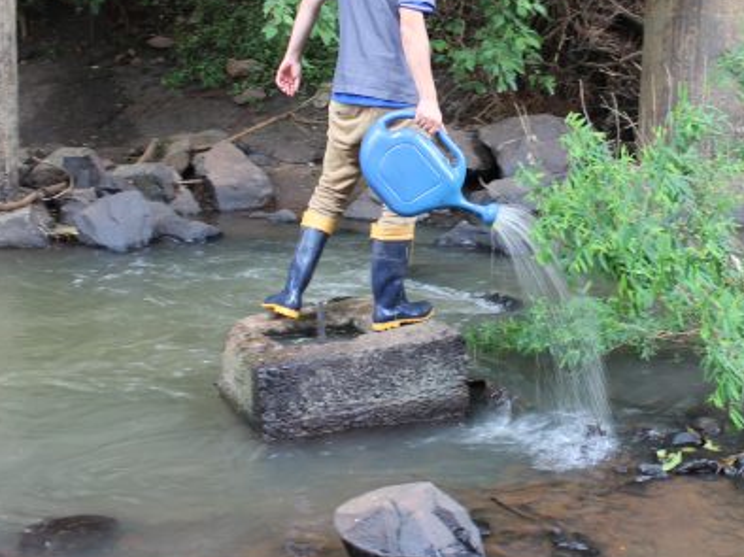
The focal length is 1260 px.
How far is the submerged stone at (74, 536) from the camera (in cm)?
383.4
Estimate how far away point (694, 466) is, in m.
4.508
